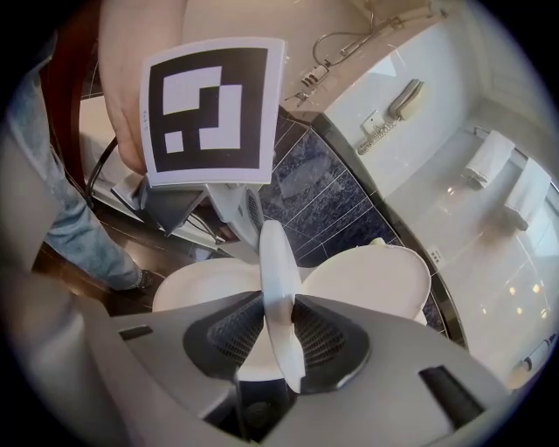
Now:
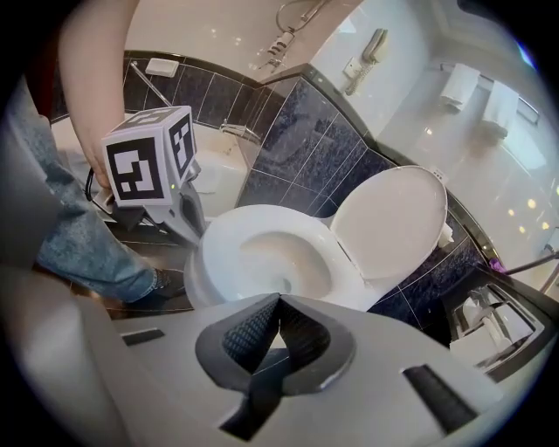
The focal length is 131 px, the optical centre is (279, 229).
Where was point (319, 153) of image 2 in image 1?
[317, 204]
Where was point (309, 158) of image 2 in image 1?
[306, 207]
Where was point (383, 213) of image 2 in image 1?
[355, 289]
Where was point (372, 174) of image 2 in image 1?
[368, 236]
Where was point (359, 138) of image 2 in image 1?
[365, 196]
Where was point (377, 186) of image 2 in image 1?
[360, 259]
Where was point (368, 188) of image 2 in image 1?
[350, 257]
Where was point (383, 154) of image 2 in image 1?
[385, 218]
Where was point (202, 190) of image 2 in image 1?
hidden
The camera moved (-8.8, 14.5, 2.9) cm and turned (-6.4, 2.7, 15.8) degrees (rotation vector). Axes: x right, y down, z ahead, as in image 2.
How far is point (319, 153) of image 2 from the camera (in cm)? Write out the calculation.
Same point in image 1: (317, 204)
Lens distortion: too large to triangulate
Depth ≈ 57.9 cm
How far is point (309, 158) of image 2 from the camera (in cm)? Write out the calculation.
Same point in image 1: (306, 207)
Lens distortion: too large to triangulate
Depth ≈ 58.7 cm
